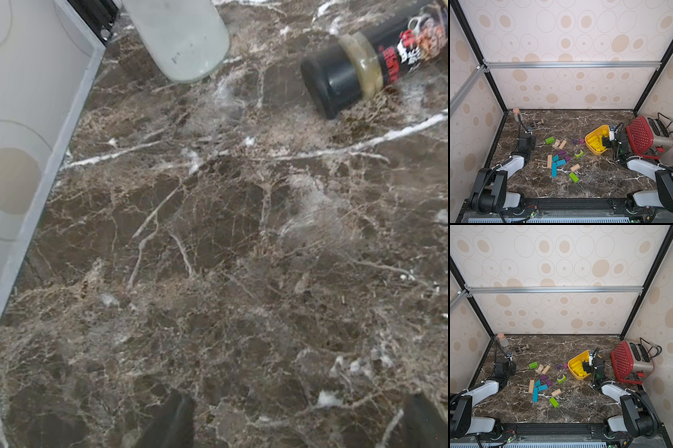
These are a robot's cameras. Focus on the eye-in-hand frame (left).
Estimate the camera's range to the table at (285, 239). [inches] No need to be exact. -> 9
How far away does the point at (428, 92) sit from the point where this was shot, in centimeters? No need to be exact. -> 22
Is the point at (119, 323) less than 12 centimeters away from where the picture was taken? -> no
